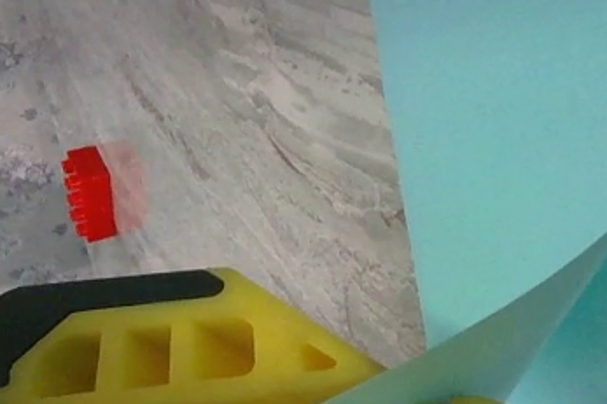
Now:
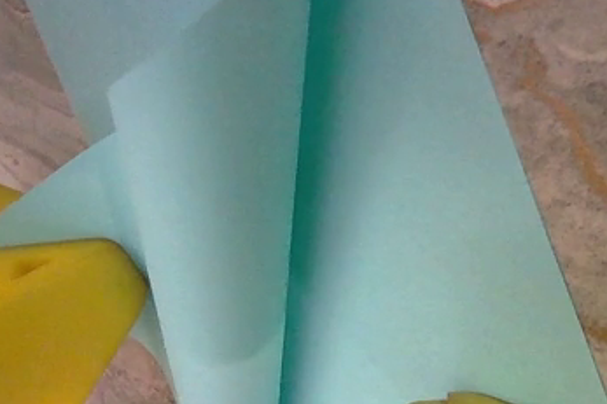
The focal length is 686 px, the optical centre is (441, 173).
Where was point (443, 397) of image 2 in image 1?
moved
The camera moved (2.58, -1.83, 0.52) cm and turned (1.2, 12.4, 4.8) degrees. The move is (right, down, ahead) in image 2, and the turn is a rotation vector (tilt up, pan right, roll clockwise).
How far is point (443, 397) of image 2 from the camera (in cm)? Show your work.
Same point in image 1: it moved, so can't triangulate
Depth ≈ 9.4 cm
